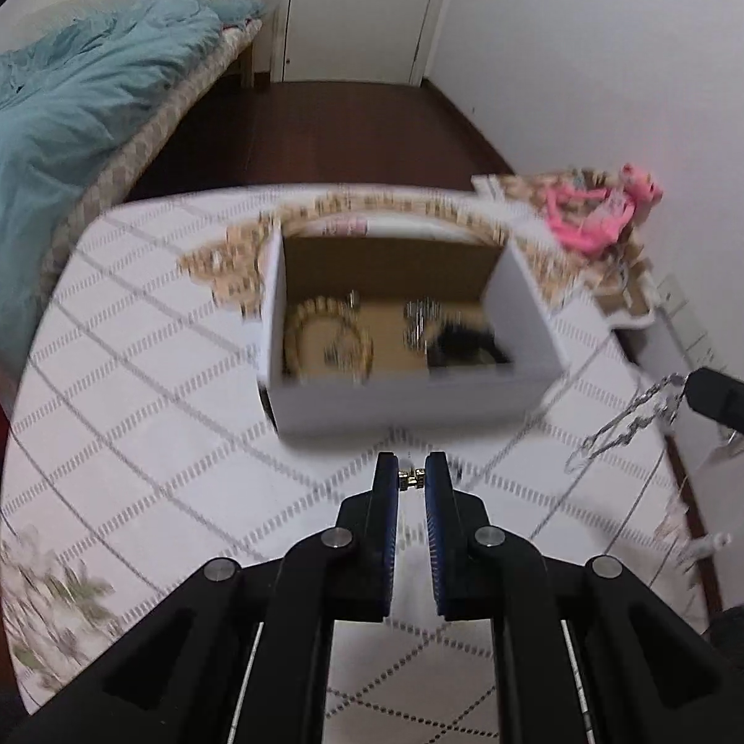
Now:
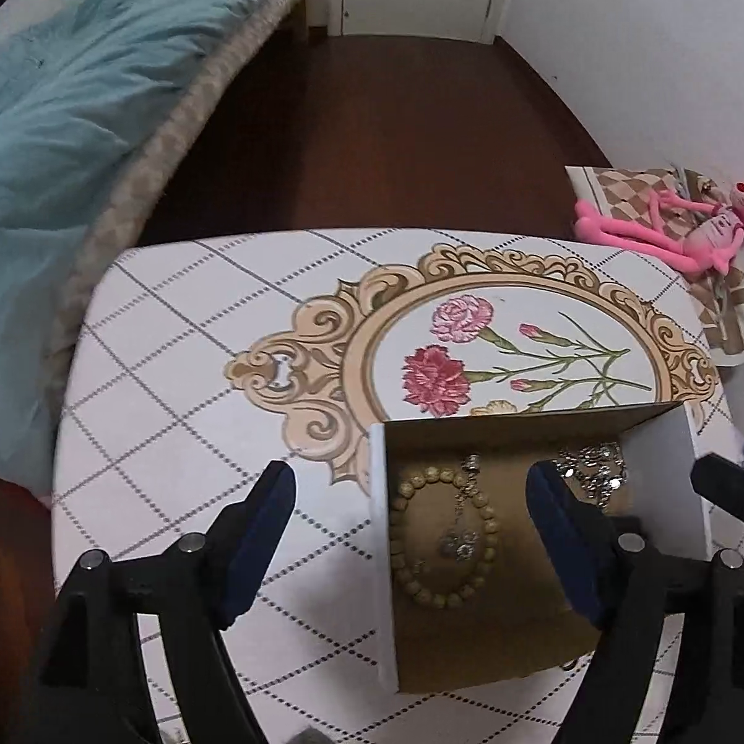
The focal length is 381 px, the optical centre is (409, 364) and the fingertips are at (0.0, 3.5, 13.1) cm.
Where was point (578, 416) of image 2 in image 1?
[429, 246]
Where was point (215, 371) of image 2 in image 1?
[168, 265]
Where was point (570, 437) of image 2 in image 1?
[435, 294]
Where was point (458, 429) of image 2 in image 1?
[341, 264]
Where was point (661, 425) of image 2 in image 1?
[498, 270]
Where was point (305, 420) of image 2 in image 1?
[228, 285]
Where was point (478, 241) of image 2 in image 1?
[360, 190]
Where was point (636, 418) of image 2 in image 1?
[483, 271]
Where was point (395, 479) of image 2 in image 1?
[291, 310]
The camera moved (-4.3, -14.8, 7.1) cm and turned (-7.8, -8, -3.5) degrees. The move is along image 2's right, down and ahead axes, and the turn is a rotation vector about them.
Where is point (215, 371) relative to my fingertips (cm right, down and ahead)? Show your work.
Same point in image 1: (168, 265)
Lens distortion: too large to triangulate
Estimated depth ≈ 22.9 cm
Right of the camera ≈ -12.9 cm
Down from the camera ≈ 0.5 cm
Offset = (right, down, depth) - fingertips = (-12.9, 0.5, 22.9) - (0.0, 3.5, 13.1) = (-12.9, -3.0, 9.8) cm
Is that point where the fingertips would close? no
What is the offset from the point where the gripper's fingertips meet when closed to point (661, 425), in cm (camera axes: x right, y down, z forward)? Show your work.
Same point in image 1: (498, 270)
Lens distortion: too large to triangulate
Estimated depth ≈ 19.4 cm
Right of the camera ≈ 15.5 cm
Down from the camera ≈ 3.8 cm
Offset = (right, down, depth) - fingertips = (15.5, 3.8, 19.4) - (0.0, 3.5, 13.1) = (15.5, 0.3, 6.3) cm
Is that point where the fingertips would close? no
